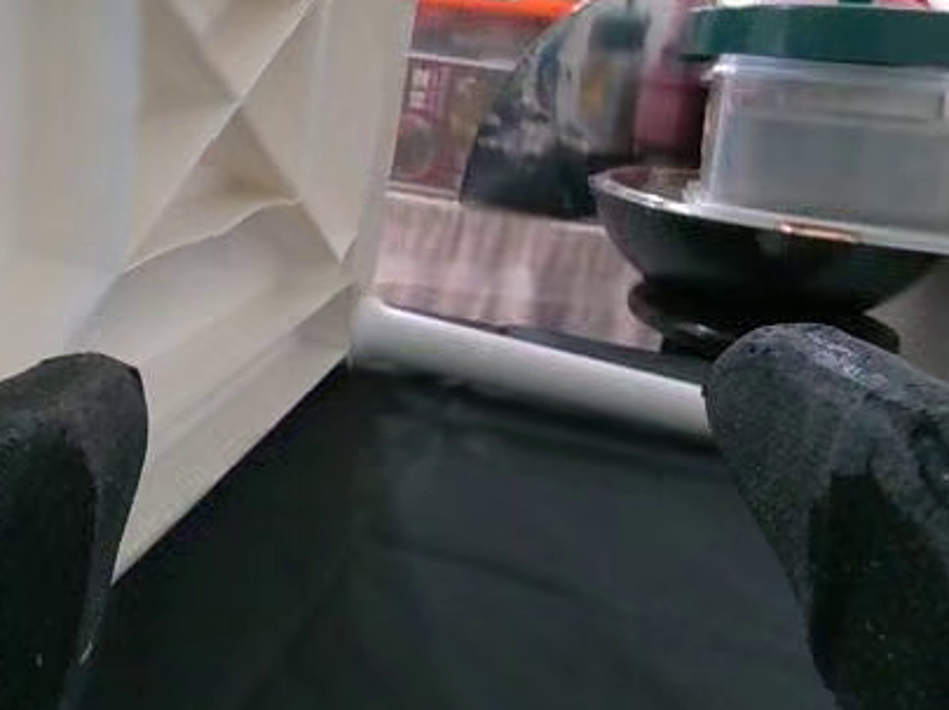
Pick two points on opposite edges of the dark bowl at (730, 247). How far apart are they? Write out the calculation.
Physical size ≈ 27.3 cm
Edge pixels: (596, 200), (883, 301)
Size in the image = √((883 - 596)² + (301 - 200)²) = 304 px
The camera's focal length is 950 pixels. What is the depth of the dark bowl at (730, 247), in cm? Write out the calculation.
Depth = focal length · physical size / size in the image = 950 · 27.3 / 304 = 85.3 cm
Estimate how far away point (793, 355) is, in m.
0.090
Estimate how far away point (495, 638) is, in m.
0.410
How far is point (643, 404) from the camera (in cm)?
63.9
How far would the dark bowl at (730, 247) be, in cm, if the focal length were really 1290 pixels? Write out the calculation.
Depth = focal length · physical size / size in the image = 1290 · 27.3 / 304 = 115.8 cm
